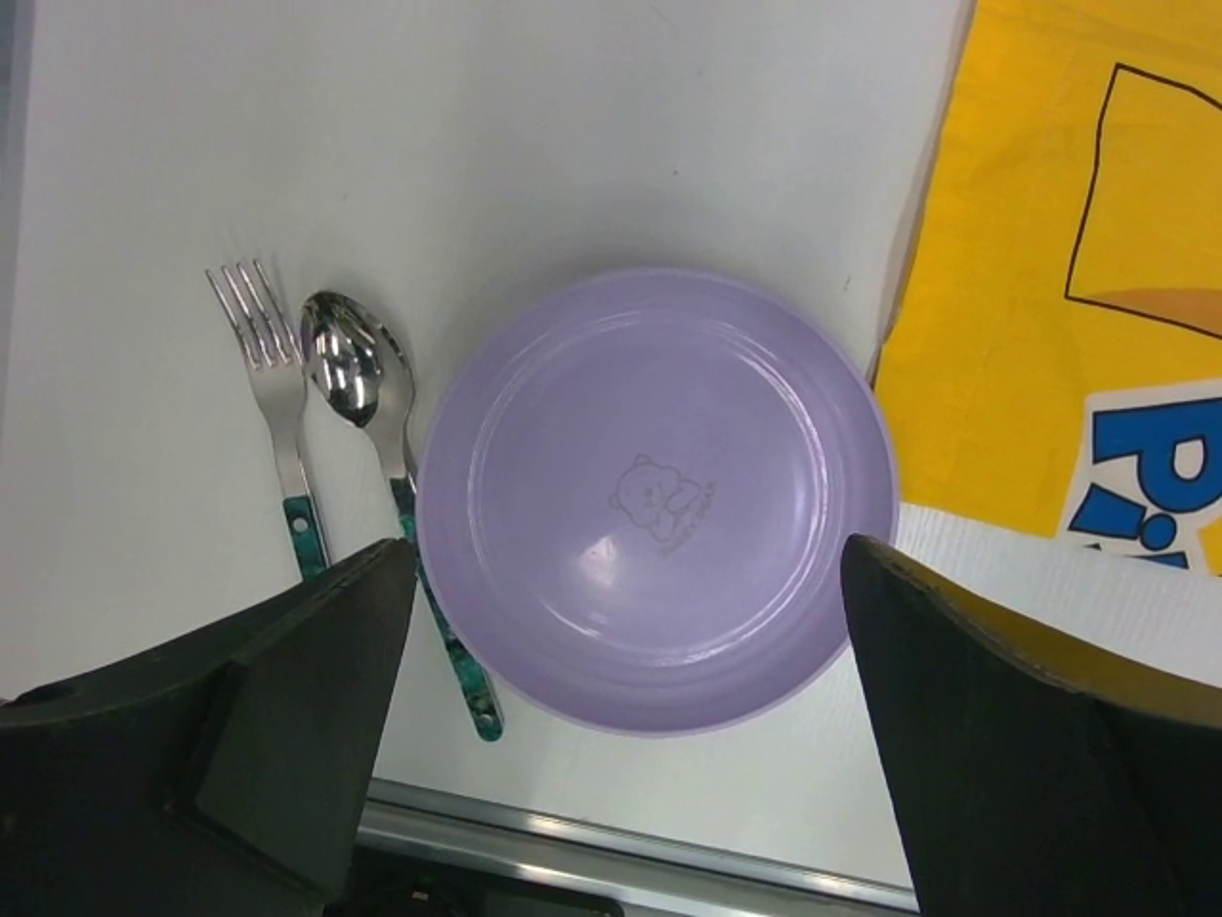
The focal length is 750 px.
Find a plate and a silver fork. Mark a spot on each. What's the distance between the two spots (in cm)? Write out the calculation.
Plate: pixel (659, 457), depth: about 32.8 cm
Silver fork: pixel (264, 335), depth: about 31.9 cm
Offset across the image: about 17.8 cm
Depth offset = 32.8 - 31.9 = 0.9 cm
Straight-line distance = sqrt(offset across the image^2 + depth offset^2) = sqrt(17.8^2 + 0.9^2) = 17.8 cm
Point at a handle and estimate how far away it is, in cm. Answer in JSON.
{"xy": [472, 679], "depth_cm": 34.3}
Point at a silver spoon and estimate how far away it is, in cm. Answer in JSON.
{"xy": [358, 363], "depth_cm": 30.6}
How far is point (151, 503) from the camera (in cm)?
33.5
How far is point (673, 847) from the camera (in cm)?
36.3
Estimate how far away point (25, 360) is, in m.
0.325
